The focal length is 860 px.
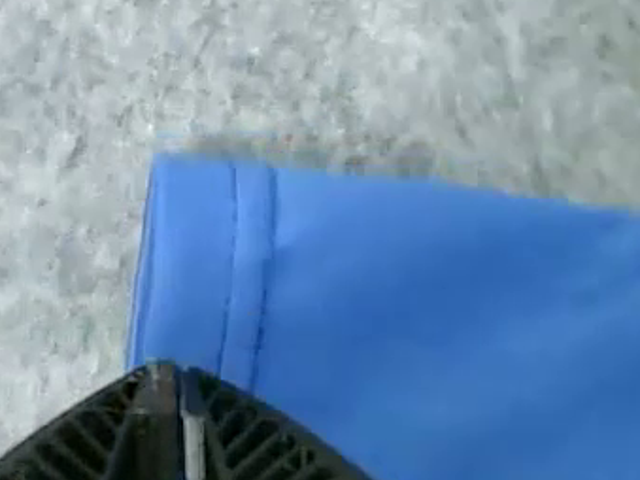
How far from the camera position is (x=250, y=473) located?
104 millimetres

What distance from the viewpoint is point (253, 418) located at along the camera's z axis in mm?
115

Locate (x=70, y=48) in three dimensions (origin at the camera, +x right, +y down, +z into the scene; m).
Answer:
(-0.041, -0.031, 0.137)

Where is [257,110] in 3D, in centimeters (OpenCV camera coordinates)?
(-1.0, -2.2, 14.3)

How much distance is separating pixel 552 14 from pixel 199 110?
6.2 centimetres

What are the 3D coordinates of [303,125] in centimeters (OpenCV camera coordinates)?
(-0.3, -1.9, 14.5)

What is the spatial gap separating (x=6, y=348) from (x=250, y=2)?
0.231 feet

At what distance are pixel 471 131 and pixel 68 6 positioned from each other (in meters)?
0.070

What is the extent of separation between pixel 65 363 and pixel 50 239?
21 millimetres

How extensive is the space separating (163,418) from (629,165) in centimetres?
9.2

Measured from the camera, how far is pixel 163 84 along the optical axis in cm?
14.0

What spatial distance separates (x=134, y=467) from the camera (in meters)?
0.112

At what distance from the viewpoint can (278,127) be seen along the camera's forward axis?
0.144m

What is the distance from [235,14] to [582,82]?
60 millimetres

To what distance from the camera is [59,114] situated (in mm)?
137

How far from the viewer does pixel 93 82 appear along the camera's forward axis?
0.138 meters

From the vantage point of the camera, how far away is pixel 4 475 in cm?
9.7

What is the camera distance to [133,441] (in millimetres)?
112
